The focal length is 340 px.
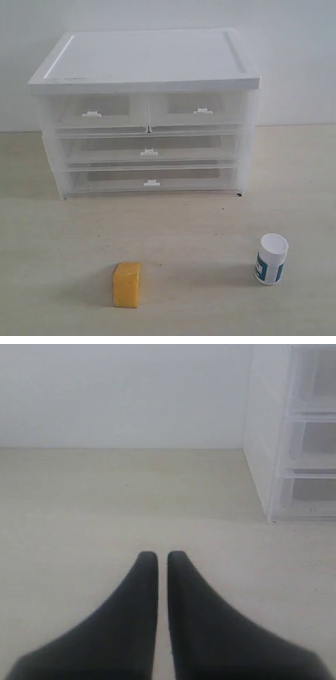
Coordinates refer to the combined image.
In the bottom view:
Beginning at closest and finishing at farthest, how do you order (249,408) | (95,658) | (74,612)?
(95,658), (74,612), (249,408)

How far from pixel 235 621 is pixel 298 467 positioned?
394 millimetres

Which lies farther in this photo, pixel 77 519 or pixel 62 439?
pixel 62 439

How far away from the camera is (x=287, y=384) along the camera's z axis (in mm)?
387

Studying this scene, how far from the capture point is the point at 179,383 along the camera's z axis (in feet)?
2.025

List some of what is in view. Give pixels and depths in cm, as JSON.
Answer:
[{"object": "pale table", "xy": [46, 505], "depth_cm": 52.1}]

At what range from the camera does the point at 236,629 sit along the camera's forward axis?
0.069m

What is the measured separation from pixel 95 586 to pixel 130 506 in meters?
0.162

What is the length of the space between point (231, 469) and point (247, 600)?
0.301 meters

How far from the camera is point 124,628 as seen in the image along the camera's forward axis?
69 mm

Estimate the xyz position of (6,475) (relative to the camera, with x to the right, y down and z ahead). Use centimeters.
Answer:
(-28.7, -6.5, 60.9)

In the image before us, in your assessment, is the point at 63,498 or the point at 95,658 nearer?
the point at 95,658

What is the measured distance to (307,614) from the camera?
13.51 inches

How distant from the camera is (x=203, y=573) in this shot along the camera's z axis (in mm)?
392

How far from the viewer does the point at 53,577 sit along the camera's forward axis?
0.390m

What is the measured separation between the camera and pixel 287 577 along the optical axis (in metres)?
0.383

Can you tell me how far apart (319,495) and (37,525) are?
381 mm

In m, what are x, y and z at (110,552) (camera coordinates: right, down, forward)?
(-0.071, 0.049, 0.425)
